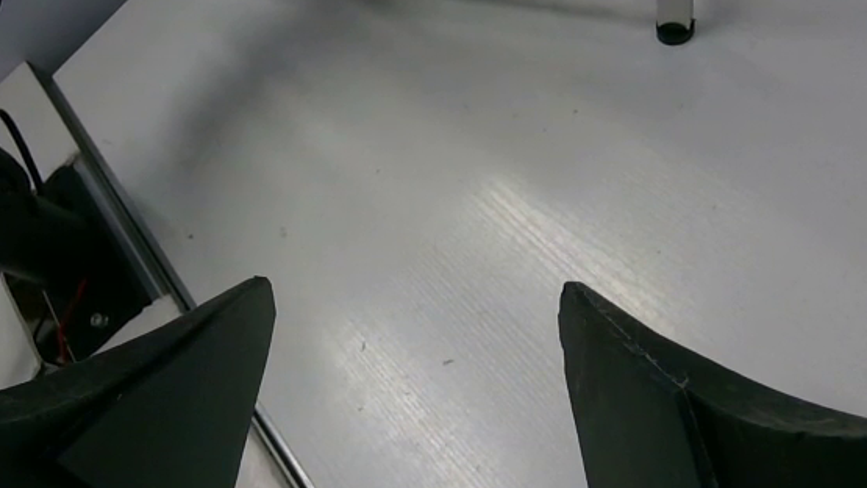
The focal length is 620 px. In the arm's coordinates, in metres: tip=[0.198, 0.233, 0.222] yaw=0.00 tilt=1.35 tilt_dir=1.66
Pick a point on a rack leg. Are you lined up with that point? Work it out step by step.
Rack leg: pixel (674, 33)
Spot straight below the gripper: (577, 418)
Error right in the picture ≈ 0.086 m
Error up in the picture ≈ 0.229 m
Picture right, in the arm's axes = (cos(yaw), sin(yaw)) = (cos(0.00), sin(0.00)) = (1.000, 0.000)
Picture up, in the arm's axes = (-sin(yaw), cos(yaw)) = (0.000, 1.000)
Move = error right · picture right + error up · picture up = 0.086 · (1.000, 0.000) + 0.229 · (0.000, 1.000) = (0.086, 0.229) m
Target = tip + move = (0.198, 0.233) + (0.086, 0.229) = (0.284, 0.462) m
Distance to move = √(0.086² + 0.229²) = 0.245 m
Lined up (within 0.02 m)? 0.245 ≥ 0.02, so no
